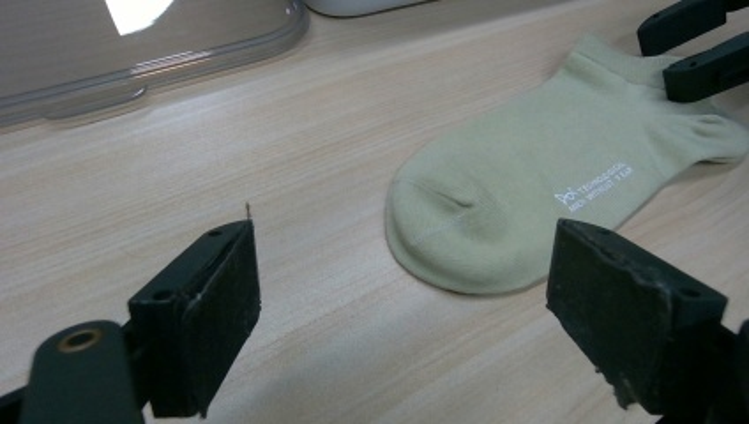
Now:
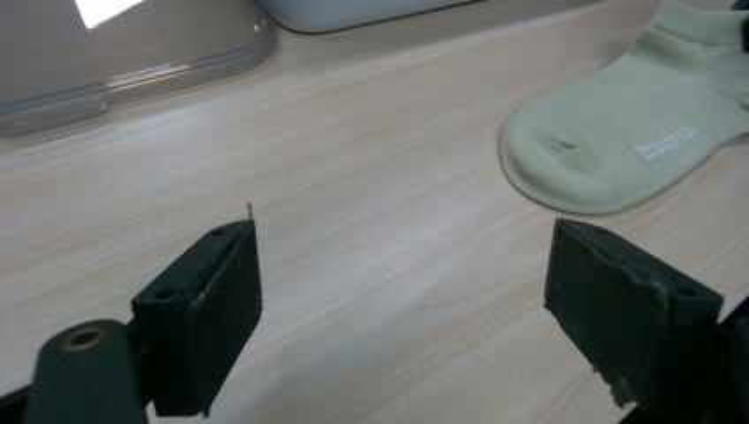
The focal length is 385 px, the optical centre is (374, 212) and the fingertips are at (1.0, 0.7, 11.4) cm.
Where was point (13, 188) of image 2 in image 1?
[57, 168]
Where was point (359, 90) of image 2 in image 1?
[390, 75]
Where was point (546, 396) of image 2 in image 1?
[562, 402]
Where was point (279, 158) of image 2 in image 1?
[312, 141]
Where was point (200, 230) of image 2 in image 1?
[234, 213]
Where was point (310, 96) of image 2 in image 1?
[341, 80]
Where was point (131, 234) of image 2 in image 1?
[169, 214]
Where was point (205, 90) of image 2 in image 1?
[239, 74]
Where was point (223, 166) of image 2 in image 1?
[257, 149]
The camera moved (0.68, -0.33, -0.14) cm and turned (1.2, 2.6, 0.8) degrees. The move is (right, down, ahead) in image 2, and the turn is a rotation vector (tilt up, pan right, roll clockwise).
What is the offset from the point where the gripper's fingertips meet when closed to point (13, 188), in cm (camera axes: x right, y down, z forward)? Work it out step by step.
Match in image 1: (57, 168)
Lens distortion: small
Corrected for the turn = (57, 168) rotated by (-1.2, -2.6, -0.8) degrees = (27, 179)
Shift in x = 27 − 13 = 14 px
Pixels from centre = 27 − 374 = -347 px
Depth = (focal length × move right − pixels from centre × move ahead) / shift = (385 × 0.68 − (-347) × (-0.14)) / 14 = (261.8 − 48.58) / 14 = 213.22 / 14 = 15.2 cm
Right of the camera ≈ -14.4 cm
Down from the camera ≈ -1.0 cm
From the fingertips = (right, down, depth) − fingertips = (-14.4, -1.0, 15.2) − (1.0, 0.7, 11.4) = (-15.4, -1.7, 3.8) cm
Between the fingers? no
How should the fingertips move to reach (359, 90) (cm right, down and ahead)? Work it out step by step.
Match in image 1: (390, 75)
Lens distortion: small
Corrected for the turn = (390, 75) rotated by (-1.2, -2.6, -0.8) degrees = (371, 84)
Shift in x = 371 − 359 = 12 px
Pixels from centre = 371 − 374 = -3 px
Depth = (focal length × move right − pixels from centre × move ahead) / shift = (385 × 0.68 − (-3) × (-0.14)) / 12 = (261.8 − 0.42) / 12 = 261.38 / 12 = 21.8 cm
Right of the camera = (x − centre x) × depth / focal length = (359 − 374) × 21.8 / 385 = -0.8 cm
Down from the camera = (y − centre y) × depth / focal length = (90 − 212) × 21.8 / 385 = -6.9 cm
From the fingertips = (right, down, depth) − fingertips = (-0.8, -6.9, 21.8) − (1.0, 0.7, 11.4) = (-1.8, -7.6, 10.4) cm
Between the fingers? no
